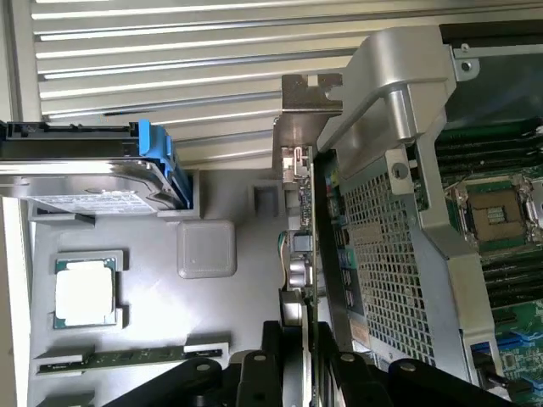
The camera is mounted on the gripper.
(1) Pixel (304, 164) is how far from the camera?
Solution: Roughly 14.3 cm.
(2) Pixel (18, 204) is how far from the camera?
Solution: Roughly 28.6 cm.
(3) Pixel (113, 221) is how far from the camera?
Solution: Roughly 29.1 cm.
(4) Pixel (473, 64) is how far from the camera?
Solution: Roughly 17.3 cm.
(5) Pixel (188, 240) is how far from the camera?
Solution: Roughly 16.3 cm.
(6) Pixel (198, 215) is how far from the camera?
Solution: Roughly 26.8 cm.
